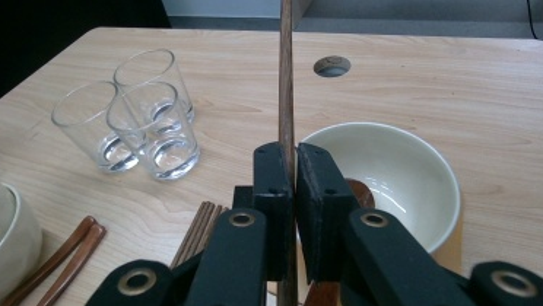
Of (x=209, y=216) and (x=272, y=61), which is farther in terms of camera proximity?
(x=272, y=61)

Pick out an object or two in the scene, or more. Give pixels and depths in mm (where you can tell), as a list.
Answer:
- long dark wooden chopstick [286, 76]
- small cream bowl [397, 166]: 261 mm

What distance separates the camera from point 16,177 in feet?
1.302

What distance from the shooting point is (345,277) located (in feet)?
0.252

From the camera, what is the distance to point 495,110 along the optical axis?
13.21 inches

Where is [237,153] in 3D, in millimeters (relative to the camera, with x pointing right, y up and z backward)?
(-39, -1, -358)

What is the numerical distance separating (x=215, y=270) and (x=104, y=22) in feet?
5.767

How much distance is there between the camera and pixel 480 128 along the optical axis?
0.322 metres

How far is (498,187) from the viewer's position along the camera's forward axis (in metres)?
0.279

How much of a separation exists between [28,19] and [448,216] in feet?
5.220

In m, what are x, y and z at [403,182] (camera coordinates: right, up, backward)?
(0.107, -0.024, -0.261)

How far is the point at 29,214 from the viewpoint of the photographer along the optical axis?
28.7cm

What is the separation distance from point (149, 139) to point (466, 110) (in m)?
0.327

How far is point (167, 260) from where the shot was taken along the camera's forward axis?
0.937 ft

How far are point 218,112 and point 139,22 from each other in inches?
56.24

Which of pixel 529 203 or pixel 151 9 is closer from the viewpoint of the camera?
pixel 529 203

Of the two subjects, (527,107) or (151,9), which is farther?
(151,9)

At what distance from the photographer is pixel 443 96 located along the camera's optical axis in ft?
1.180
